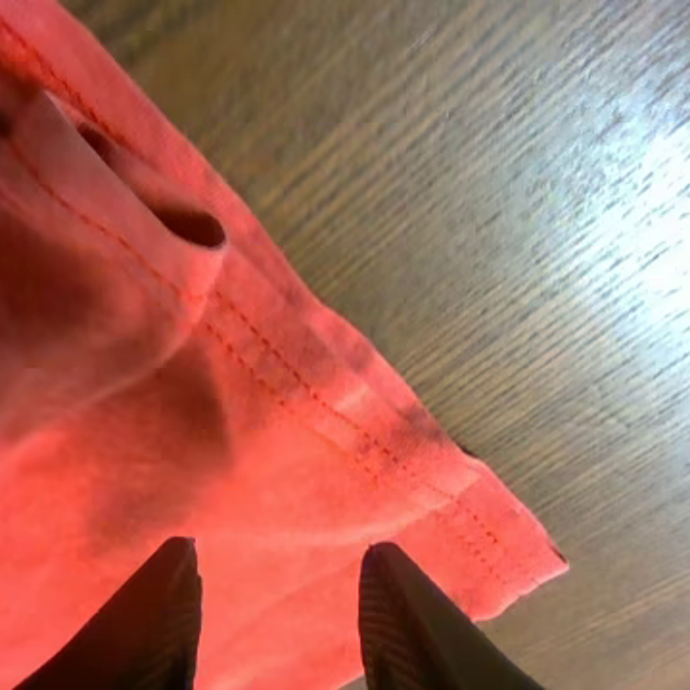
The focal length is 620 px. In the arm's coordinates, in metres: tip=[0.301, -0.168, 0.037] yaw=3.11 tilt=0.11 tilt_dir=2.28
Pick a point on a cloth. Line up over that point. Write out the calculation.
Cloth: at (22, 374)
Spot straight below the gripper: (264, 410)
Gap right in the picture ≈ -0.047 m
Gap up in the picture ≈ 0.012 m
Picture right, in the arm's axes = (cos(yaw), sin(yaw)) = (cos(3.11), sin(3.11)) = (-1.000, 0.032)
Picture up, in the arm's axes = (-sin(yaw), cos(yaw)) = (-0.032, -1.000)
Move = gap right * picture right + gap up * picture up = -0.047 * (-1.000, 0.032) + 0.012 * (-0.032, -1.000) = (0.047, -0.014) m
Goal = tip + move = (0.301, -0.168) + (0.047, -0.014) = (0.348, -0.182) m
Distance to move = sqrt(0.047^2 + (-0.014)^2) = 0.049 m
Already lined up (within 0.02 m)? 0.049 >= 0.02, so no
